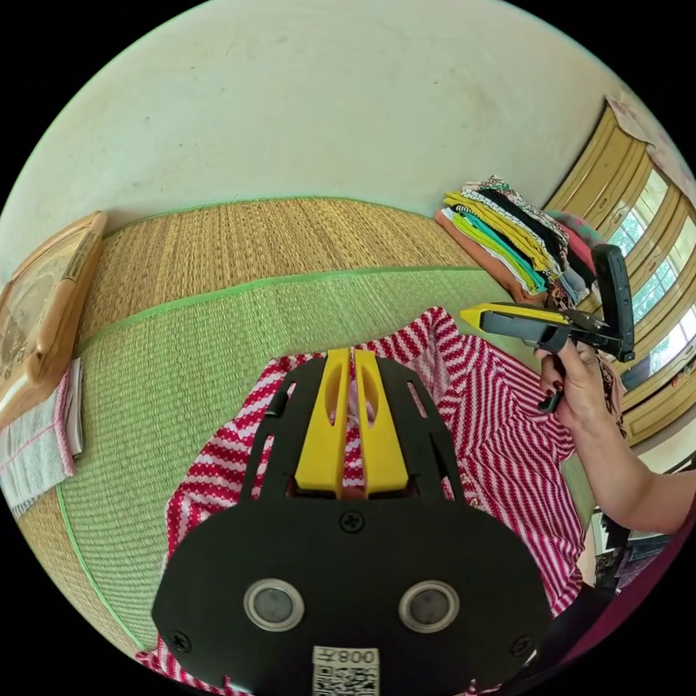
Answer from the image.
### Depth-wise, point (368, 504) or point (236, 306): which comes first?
point (368, 504)

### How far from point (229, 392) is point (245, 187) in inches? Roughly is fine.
roughly 19 in

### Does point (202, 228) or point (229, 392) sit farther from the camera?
point (202, 228)

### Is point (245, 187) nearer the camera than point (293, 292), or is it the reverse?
point (293, 292)

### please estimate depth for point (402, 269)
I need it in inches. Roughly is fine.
roughly 17 in

